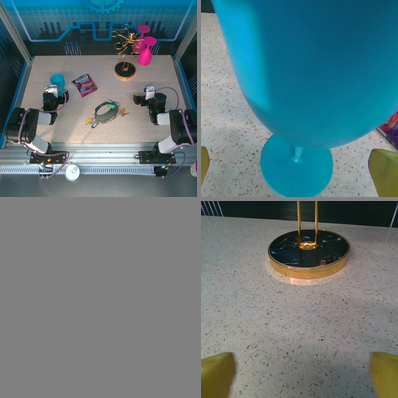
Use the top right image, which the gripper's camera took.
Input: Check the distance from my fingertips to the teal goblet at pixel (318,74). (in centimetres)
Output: 6.6 cm
